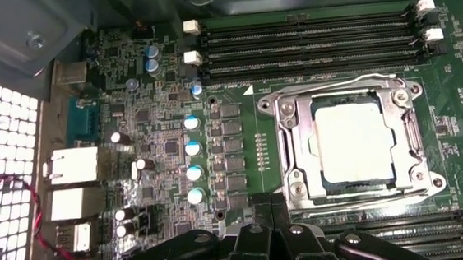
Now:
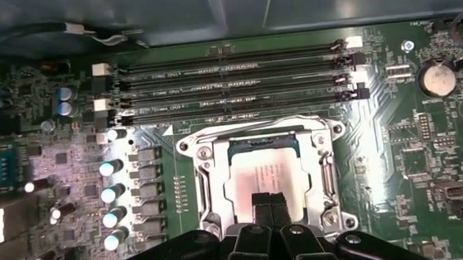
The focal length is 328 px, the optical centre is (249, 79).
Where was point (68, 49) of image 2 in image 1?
[159, 10]
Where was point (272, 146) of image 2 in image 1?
[354, 102]
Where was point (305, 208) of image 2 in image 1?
[392, 164]
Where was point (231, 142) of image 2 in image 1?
[313, 99]
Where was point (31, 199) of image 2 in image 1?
[113, 154]
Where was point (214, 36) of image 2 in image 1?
[290, 6]
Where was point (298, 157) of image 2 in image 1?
[381, 113]
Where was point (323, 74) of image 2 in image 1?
[395, 39]
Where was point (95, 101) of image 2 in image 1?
[186, 54]
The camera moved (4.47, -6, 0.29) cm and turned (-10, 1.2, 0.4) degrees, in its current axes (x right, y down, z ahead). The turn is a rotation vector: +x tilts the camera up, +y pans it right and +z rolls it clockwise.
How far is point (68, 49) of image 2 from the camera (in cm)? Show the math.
Same point in image 1: (159, 10)
Lens distortion: small
Corrected for the turn = (159, 10) rotated by (10, -1.2, -0.4) degrees = (146, -53)
Disparity in y = -53 − 49 = -102 px
Pixels from centre = -53 − 79 = -132 px
Depth = (focal length × move down − pixels from centre × move ahead) ÷ disparity = (328 × (-6) − (-132) × 0.29) ÷ (-102) = (-1968 − (-38.28)) ÷ (-102) = -1929.72 ÷ (-102) = 18.9 cm
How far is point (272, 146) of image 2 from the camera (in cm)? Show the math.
Same point in image 1: (354, 102)
Lens distortion: small
Corrected for the turn = (354, 102) rotated by (10, -1.2, -0.4) degrees = (347, 44)
Disparity in y = 44 − 146 = -102 px
Pixels from centre = 44 − 79 = -35 px
Depth = (focal length × move down − pixels from centre × move ahead) ÷ disparity = (328 × (-6) − (-35) × 0.29) ÷ (-102) = (-1968 − (-10.15)) ÷ (-102) = -1957.85 ÷ (-102) = 19.2 cm
